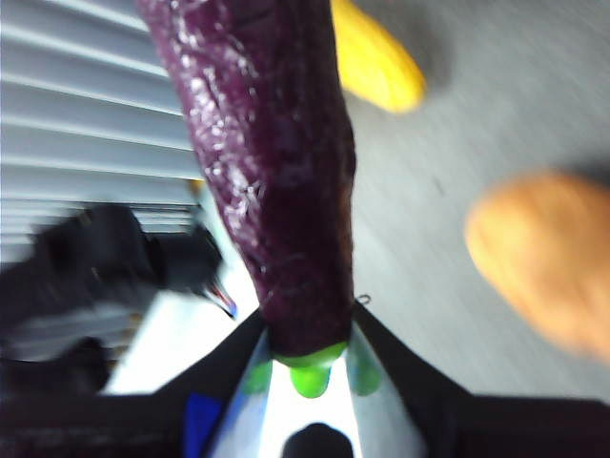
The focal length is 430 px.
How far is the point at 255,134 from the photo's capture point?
8.6 centimetres

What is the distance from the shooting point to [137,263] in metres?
0.353

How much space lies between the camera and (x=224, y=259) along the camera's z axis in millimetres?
430

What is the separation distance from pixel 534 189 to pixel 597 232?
0.030 meters

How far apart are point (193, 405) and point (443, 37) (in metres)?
0.261

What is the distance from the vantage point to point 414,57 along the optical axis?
0.896 feet

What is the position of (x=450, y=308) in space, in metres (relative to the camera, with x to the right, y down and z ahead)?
(0.083, 0.049, 0.259)

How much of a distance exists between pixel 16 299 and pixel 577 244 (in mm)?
364

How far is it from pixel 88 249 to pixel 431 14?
0.980 feet

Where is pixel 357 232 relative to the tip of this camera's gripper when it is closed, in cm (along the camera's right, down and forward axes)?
(3.3, -2.3, 17.5)

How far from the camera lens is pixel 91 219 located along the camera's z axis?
35.0 cm

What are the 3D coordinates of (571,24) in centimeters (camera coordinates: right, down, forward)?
(12.7, -10.0, 21.2)

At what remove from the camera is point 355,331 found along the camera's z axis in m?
0.108

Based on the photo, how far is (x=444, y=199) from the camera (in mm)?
260

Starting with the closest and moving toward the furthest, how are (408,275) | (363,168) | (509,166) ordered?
(509,166), (408,275), (363,168)

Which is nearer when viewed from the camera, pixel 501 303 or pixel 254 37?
pixel 254 37

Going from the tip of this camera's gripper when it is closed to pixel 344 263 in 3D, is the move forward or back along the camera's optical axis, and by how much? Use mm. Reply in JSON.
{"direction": "back", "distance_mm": 27}

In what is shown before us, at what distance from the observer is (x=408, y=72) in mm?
248

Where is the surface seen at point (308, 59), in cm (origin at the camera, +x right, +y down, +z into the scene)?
(-0.1, -3.2, 8.2)

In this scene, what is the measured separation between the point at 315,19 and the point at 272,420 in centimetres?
37.4

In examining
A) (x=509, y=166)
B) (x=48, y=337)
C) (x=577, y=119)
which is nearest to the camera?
(x=577, y=119)

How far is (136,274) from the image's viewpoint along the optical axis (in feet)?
1.156

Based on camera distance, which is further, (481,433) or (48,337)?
(48,337)

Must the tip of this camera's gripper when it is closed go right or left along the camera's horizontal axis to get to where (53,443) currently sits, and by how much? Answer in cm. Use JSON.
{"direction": "left", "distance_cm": 3.1}

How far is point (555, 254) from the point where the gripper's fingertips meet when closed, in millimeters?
102

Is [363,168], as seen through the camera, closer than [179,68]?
No

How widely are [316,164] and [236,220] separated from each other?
0.073 ft
